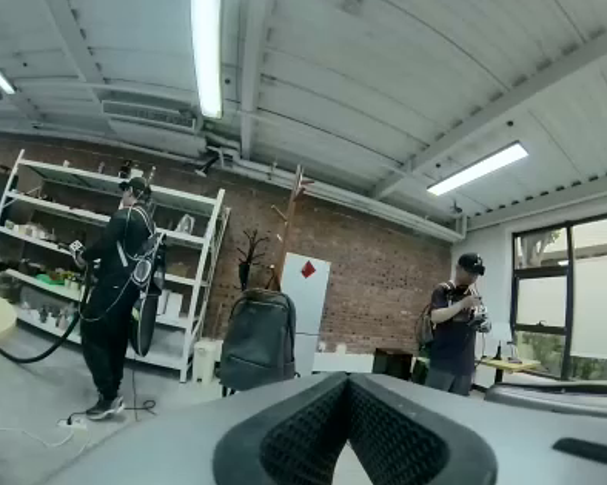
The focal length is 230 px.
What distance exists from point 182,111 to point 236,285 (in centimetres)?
195.4

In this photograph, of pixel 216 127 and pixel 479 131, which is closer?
pixel 479 131

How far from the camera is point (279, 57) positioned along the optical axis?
165.3 centimetres

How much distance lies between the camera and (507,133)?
1.567 meters

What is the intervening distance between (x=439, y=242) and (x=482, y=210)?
3.087 feet

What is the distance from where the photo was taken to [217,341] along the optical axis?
8.735 ft

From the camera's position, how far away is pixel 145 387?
1626mm

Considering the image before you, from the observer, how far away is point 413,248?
3.489 m

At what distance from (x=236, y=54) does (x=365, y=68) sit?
106.0 centimetres

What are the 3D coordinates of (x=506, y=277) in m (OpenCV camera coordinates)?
(2.974, 0.486, 2.636)

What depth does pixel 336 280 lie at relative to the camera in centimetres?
312.0

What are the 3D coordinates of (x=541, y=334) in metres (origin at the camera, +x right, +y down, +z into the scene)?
(3.162, 1.214, 2.001)

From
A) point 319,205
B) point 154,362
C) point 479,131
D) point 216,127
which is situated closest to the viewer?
point 479,131

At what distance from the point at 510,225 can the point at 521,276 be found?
812mm

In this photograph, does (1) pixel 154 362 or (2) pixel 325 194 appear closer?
(1) pixel 154 362

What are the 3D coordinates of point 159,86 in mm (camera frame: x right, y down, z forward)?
(-1551, -1633, 2093)

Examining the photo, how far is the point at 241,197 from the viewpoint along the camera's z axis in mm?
3033

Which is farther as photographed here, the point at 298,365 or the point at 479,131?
the point at 298,365

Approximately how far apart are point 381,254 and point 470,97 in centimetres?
236.2

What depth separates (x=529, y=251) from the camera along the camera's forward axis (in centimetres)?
245.8

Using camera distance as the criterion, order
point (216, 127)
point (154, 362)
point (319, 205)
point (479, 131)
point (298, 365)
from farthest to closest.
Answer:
point (319, 205), point (216, 127), point (298, 365), point (154, 362), point (479, 131)

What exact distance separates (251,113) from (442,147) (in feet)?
6.173

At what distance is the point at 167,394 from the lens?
63.80 inches
